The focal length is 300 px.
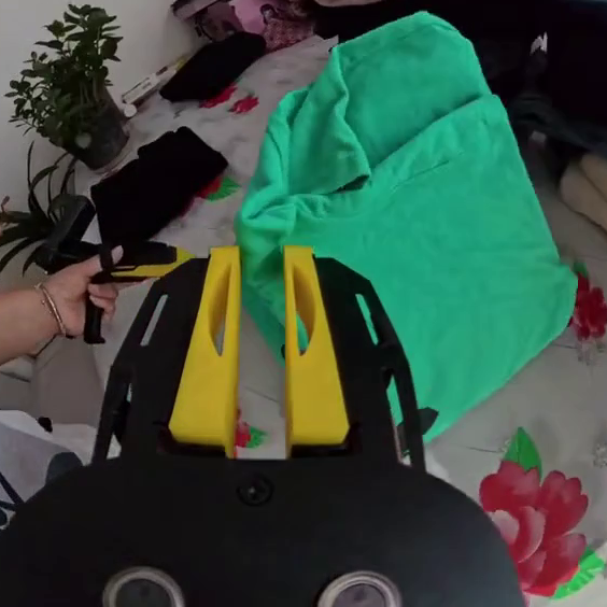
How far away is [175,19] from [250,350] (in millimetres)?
1178

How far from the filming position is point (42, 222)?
0.835 metres

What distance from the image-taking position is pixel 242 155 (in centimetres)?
50.5

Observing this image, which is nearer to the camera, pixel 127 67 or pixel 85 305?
pixel 85 305

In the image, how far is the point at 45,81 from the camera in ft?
1.349

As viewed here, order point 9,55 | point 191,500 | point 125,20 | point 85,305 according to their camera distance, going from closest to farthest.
point 191,500 < point 85,305 < point 9,55 < point 125,20

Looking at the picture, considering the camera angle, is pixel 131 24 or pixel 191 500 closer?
pixel 191 500

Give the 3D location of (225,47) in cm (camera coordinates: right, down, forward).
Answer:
(-19.4, -72.5, 64.1)

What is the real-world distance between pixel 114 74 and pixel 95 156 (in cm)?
47.1

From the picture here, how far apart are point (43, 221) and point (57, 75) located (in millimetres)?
634

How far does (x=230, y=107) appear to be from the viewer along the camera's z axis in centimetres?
60.0

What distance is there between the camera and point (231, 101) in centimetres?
61.0

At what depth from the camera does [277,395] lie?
0.310 metres

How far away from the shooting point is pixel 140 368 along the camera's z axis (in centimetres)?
6.9

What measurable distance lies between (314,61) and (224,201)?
472mm

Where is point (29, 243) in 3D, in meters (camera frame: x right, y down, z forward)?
(-1.045, -0.196, 0.828)

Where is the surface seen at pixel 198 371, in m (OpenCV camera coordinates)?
(-0.026, 0.018, 0.072)

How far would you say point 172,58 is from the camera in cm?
80.5

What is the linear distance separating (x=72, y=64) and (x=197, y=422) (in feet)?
2.847

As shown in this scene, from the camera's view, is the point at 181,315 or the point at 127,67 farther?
the point at 127,67

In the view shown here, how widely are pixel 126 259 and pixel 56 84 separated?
0.627 metres

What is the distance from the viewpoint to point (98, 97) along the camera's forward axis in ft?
1.656

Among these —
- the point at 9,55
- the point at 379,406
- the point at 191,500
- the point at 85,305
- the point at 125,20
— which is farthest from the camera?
the point at 125,20
